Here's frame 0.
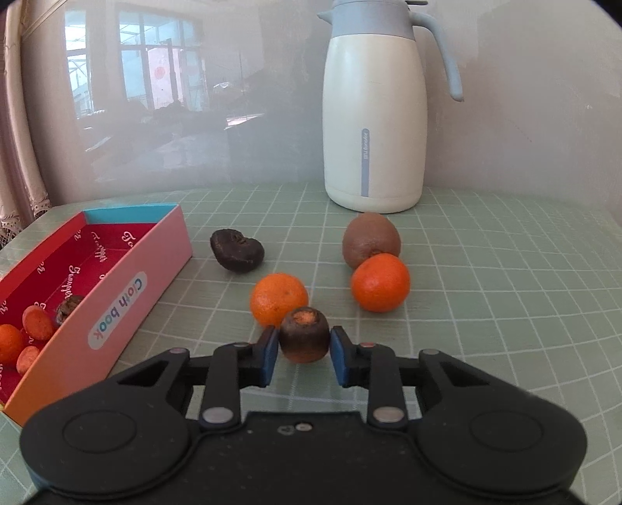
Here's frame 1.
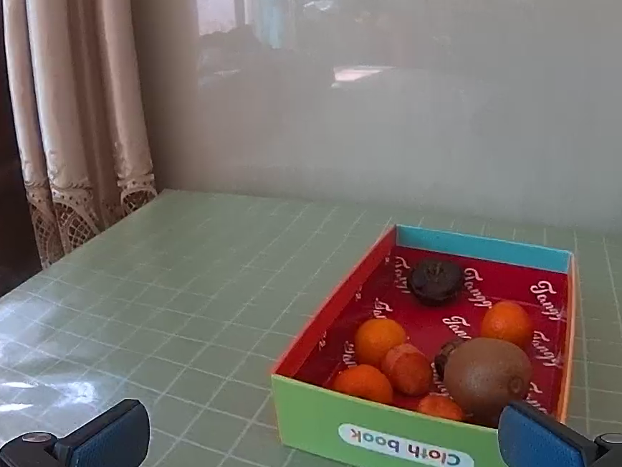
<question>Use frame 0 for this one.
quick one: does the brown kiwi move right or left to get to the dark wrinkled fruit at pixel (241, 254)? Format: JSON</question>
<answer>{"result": "left"}</answer>
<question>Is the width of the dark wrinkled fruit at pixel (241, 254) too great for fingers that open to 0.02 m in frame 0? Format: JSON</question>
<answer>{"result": true}</answer>
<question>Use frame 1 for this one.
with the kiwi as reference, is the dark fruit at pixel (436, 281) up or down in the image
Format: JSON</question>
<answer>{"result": "up"}</answer>
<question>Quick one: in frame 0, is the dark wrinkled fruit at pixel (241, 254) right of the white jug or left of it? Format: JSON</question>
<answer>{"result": "left"}</answer>
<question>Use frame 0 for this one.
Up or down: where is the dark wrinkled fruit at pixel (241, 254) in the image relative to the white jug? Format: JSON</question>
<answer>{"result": "down"}</answer>
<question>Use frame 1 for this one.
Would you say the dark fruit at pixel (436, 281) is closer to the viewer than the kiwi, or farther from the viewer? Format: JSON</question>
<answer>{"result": "farther"}</answer>
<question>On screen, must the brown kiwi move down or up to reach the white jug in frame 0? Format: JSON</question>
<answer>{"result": "up"}</answer>
